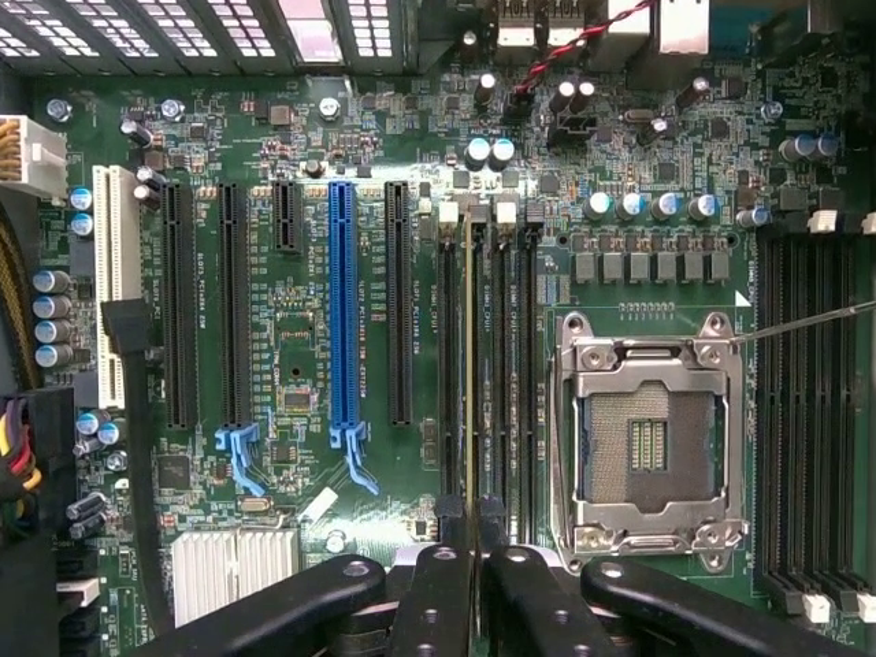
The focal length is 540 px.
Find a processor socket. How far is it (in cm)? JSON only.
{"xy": [646, 409], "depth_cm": 20.7}
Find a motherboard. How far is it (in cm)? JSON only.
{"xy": [400, 279], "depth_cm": 20.0}
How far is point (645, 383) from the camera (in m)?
0.206
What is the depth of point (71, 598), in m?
0.193
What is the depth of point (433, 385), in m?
0.206
